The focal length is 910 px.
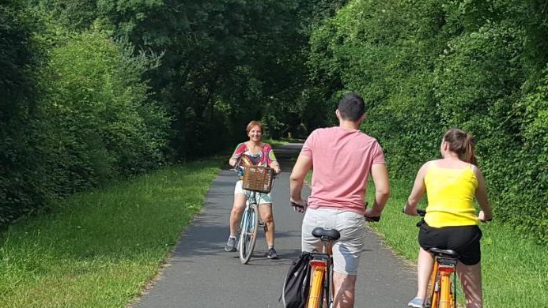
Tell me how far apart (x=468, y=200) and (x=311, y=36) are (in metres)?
34.9

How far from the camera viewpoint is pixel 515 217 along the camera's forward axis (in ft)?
48.3

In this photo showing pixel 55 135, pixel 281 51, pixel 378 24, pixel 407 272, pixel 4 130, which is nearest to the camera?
pixel 407 272

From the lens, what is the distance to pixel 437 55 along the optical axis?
23.0 metres

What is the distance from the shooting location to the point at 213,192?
2503 centimetres

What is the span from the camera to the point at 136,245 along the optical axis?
1316 cm

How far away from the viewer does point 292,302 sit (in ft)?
21.1

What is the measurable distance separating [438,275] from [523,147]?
28.3 ft

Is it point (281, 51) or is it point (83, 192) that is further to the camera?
point (281, 51)

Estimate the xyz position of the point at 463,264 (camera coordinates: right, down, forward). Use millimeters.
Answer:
(1355, 789, 6416)

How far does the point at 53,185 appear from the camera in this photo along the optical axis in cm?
1849

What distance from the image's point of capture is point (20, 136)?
1516cm

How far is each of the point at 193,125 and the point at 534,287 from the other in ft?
126

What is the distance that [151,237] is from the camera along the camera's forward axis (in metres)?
14.2

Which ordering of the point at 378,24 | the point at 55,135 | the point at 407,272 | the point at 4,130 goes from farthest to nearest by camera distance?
the point at 378,24 > the point at 55,135 > the point at 4,130 > the point at 407,272

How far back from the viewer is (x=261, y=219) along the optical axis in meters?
12.6

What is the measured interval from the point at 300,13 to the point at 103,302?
118ft

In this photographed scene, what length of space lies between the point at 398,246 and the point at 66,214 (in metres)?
6.52

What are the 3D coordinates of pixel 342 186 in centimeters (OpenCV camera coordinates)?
(48, 23, 642)

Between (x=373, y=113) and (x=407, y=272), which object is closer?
(x=407, y=272)

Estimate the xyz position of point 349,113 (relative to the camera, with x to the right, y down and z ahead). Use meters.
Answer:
(0.54, -0.29, 6.49)

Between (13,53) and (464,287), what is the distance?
31.9ft
